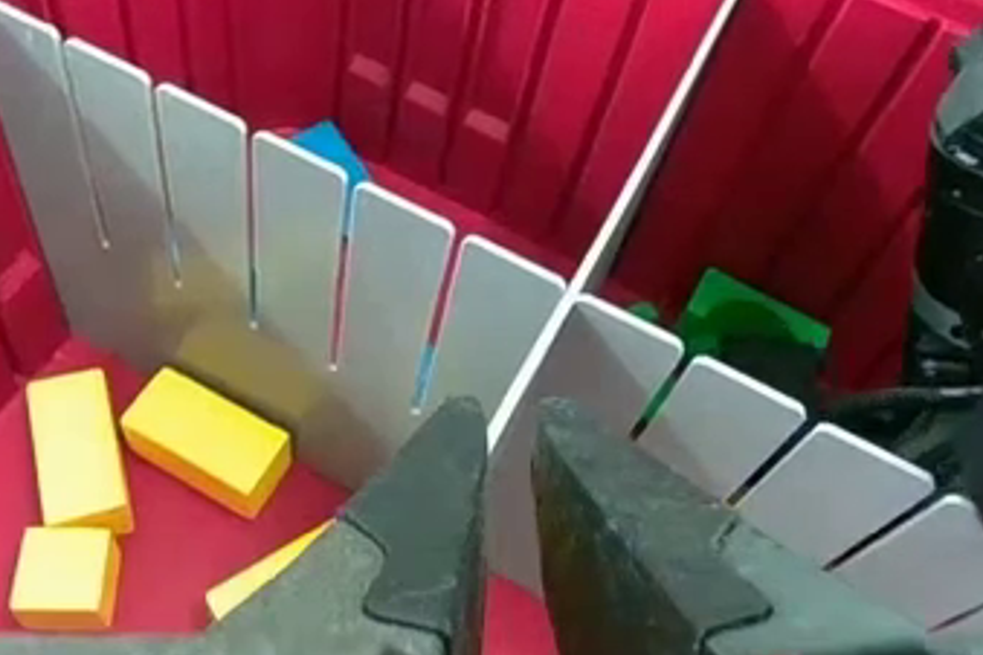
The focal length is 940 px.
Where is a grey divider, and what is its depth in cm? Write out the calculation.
Location: (726, 421)
Edges: (672, 392), (767, 458)
Size in pixels = sqrt((767 - 672)^2 + (458 - 392)^2) = 116 px
Real size: about 2.9 cm
Depth = focal length * real size / size in pixels = 940 * 2.9 / 116 = 23.5 cm
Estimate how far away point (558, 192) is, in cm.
43.8
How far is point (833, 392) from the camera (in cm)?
43.4
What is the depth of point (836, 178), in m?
0.364
